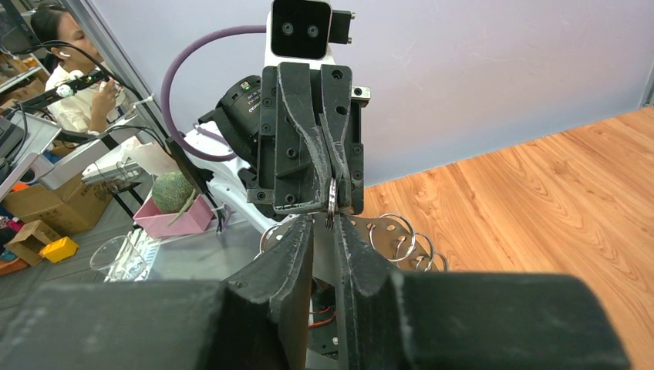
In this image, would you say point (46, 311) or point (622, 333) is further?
point (622, 333)

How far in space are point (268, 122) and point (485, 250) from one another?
48.1 centimetres

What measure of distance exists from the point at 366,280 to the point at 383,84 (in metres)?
0.64

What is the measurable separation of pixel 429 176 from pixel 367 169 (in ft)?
0.48

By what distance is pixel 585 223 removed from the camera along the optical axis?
1.761 feet

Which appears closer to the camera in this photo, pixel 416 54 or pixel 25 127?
pixel 25 127

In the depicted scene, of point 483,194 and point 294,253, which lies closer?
point 294,253

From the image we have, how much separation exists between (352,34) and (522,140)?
480 millimetres

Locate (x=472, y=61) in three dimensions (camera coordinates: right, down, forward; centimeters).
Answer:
(29.4, -24.1, 65.1)

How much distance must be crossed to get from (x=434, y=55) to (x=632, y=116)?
44.1cm

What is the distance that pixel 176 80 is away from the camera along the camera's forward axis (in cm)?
62.7

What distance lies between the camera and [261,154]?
0.759ft

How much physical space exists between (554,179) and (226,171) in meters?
0.59

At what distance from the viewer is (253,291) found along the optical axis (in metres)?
0.07

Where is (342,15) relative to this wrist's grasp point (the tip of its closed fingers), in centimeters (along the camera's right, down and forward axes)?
(1.9, -13.8, 8.7)

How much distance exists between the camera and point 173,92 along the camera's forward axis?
2.102 ft

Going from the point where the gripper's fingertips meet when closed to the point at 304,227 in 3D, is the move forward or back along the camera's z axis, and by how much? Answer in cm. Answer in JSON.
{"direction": "back", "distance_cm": 2.4}

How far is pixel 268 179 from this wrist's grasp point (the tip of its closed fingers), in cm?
9.0

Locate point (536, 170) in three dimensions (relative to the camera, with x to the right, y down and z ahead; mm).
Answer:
(421, -24, 649)

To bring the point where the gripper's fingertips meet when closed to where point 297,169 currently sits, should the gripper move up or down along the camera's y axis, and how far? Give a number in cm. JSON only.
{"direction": "up", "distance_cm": 2.6}

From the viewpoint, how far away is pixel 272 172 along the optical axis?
23.3cm

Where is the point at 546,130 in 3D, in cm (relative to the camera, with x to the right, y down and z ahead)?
(51.6, -12.2, 76.0)

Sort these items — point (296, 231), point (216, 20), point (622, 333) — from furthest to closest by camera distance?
point (216, 20) → point (622, 333) → point (296, 231)

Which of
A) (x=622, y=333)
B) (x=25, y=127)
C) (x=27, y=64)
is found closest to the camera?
(x=622, y=333)

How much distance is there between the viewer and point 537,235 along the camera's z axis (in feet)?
1.79

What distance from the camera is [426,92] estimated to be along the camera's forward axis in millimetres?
684

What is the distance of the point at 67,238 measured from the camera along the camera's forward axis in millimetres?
2374
